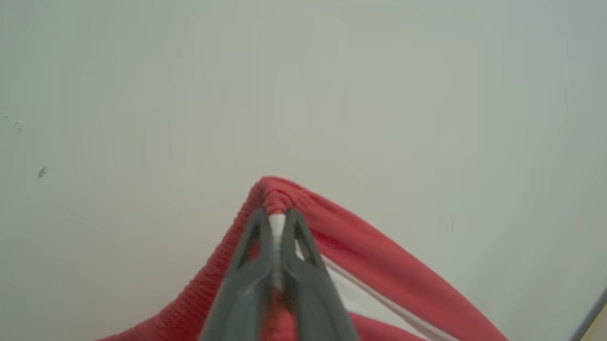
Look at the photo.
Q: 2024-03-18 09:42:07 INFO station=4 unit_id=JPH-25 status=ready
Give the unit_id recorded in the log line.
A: JPH-25
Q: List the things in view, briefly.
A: Red and white fabric, grey gripper fingers, pale wall
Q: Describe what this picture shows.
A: Red fabric with a white stripe rises to a peak at the tips of a grey gripper, with a plain, slightly marked pale surface behind it.
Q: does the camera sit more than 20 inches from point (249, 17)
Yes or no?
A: no
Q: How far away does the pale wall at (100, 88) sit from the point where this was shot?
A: 10.2 inches
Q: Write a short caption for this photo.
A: A gripper's grey fingers meet at a peak of red and white fabric in front of a pale wall.
